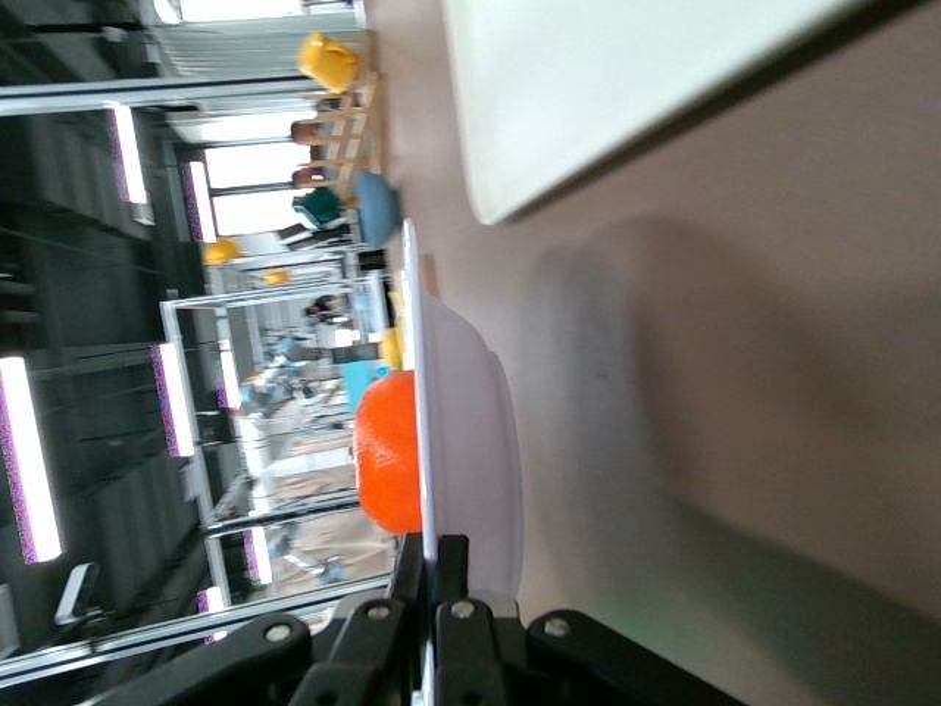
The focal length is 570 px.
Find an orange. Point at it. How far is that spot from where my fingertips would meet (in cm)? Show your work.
Where the fingertips would meet: pixel (436, 562), depth: about 16.4 cm
Orange: pixel (384, 430), depth: about 21.9 cm
Ahead = object depth - fingertip depth = 21.9 - 16.4 = 5.5 cm
Right of the fingertips: about -2.4 cm
Down from the fingertips: about -3.1 cm
Total distance = sqrt(ahead^2 + right^2 + down^2) = sqrt(5.5^2 + (-2.4)^2 + (-3.1)^2) = 6.8 cm
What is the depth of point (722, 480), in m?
0.181
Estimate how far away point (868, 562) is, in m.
0.131
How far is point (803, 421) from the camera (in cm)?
14.5
